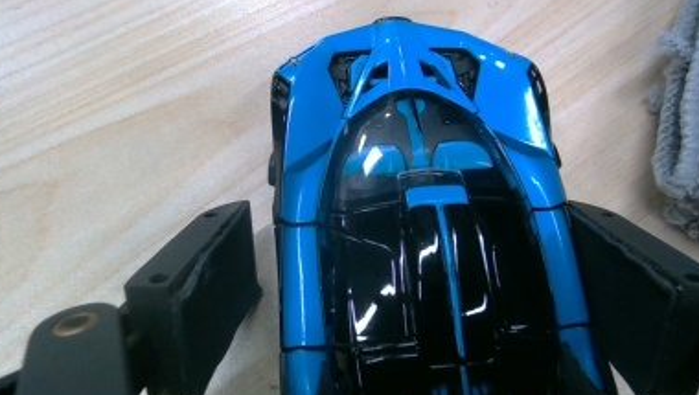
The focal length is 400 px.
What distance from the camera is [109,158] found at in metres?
0.12

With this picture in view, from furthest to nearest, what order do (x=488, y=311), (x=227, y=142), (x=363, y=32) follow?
(x=227, y=142) > (x=363, y=32) > (x=488, y=311)

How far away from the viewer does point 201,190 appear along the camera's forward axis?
0.11 meters

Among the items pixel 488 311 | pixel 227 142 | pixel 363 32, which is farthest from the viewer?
pixel 227 142

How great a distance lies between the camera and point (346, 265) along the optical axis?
2.76 inches

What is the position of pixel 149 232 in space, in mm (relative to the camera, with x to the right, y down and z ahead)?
(-54, 10, 110)

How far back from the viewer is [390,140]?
80 mm

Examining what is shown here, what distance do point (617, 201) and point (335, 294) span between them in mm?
92

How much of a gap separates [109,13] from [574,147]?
0.16 meters

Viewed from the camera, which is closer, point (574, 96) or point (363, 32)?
point (363, 32)

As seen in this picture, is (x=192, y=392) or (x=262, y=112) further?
(x=262, y=112)

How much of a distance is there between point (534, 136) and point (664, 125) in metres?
0.05

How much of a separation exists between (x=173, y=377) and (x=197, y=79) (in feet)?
0.31

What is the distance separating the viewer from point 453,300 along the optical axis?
6.4 cm

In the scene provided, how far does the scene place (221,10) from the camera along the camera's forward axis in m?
0.14

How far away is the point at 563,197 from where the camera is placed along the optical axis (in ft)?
0.26

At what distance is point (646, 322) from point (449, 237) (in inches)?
1.29

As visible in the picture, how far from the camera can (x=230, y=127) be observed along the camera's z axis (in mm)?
121

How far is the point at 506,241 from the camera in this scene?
71 millimetres

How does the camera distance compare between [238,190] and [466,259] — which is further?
[238,190]

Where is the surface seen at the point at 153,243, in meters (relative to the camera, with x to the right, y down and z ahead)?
(-0.053, 0.012, 0.109)

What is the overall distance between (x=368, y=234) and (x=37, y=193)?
10.1cm

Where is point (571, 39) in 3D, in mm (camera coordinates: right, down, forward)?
(75, -54, 132)
